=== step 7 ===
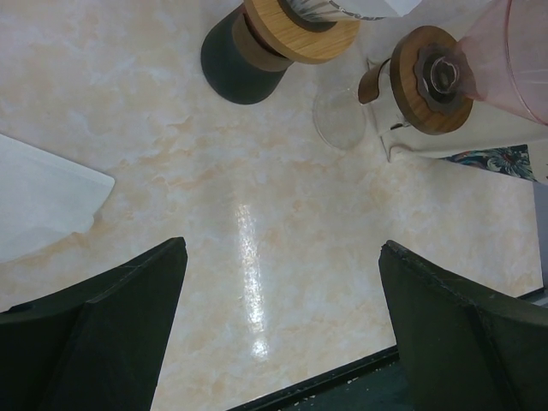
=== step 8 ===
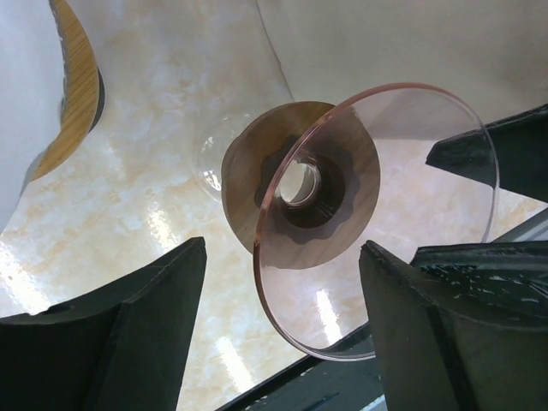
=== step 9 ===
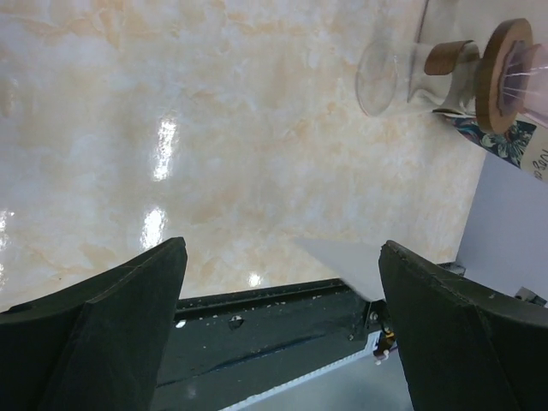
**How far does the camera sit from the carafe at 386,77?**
~0.416m

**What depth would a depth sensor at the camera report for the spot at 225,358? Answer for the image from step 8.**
~0.375m

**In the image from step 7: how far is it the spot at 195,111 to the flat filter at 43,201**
~0.164m

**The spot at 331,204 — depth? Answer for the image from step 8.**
~0.204m

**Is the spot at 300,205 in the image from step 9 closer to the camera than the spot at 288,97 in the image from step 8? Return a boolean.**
False

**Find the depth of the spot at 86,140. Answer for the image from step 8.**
~0.271m

